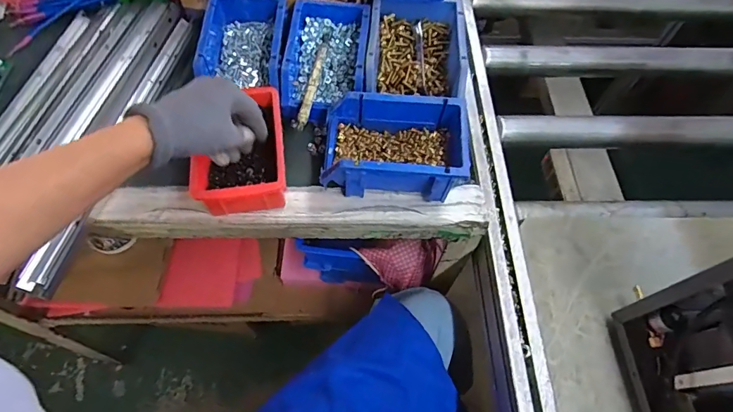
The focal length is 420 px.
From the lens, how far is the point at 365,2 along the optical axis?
1.929ft

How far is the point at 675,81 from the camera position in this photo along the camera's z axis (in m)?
1.304

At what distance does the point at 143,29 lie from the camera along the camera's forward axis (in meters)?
0.589

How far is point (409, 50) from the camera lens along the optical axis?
58.6 centimetres

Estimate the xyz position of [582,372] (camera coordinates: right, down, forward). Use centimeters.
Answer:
(22.9, 17.7, 44.0)

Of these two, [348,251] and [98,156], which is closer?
[98,156]

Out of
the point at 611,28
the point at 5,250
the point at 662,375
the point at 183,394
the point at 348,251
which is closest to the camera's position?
the point at 5,250

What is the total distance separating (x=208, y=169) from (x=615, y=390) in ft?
1.625

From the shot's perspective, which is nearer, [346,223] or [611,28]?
[346,223]

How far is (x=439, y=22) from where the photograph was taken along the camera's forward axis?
0.587 meters

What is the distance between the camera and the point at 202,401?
1.074m

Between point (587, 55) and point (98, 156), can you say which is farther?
point (587, 55)

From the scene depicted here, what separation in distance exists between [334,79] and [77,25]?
0.381m

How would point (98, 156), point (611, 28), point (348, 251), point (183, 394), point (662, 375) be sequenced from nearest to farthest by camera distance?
point (98, 156) < point (662, 375) < point (348, 251) < point (183, 394) < point (611, 28)

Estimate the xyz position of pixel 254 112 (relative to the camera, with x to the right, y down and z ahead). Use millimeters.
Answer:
(-119, -100, 447)

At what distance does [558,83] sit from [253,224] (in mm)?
783

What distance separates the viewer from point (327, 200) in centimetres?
49.9

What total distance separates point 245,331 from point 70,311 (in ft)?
1.433

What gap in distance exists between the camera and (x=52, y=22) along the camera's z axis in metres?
0.601

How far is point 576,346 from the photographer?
451 millimetres

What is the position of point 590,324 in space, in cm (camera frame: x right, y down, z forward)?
(24.9, 13.2, 46.3)

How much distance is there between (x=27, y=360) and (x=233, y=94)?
3.896 feet

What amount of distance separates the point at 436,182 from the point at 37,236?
1.139 ft
